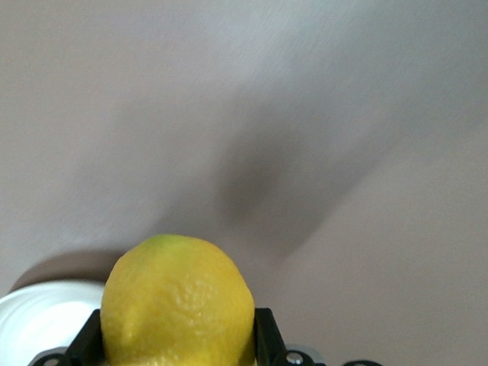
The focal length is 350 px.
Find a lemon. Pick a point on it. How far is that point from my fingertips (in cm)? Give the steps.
Where the fingertips would meet: pixel (182, 321), depth ≈ 16.4 cm
Lemon: pixel (178, 303), depth ≈ 12.4 cm
Forward = object depth − fingertip depth = 12.4 − 16.4 = -4.0 cm
Right of the fingertips ≈ 0.1 cm
Down from the fingertips ≈ -2.1 cm
Distance = √(forward² + right² + down²) = √((-4.0)² + 0.1² + (-2.1)²) = 4.5 cm
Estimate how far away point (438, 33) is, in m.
0.198
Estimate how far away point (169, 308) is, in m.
0.123
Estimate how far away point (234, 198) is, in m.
0.236
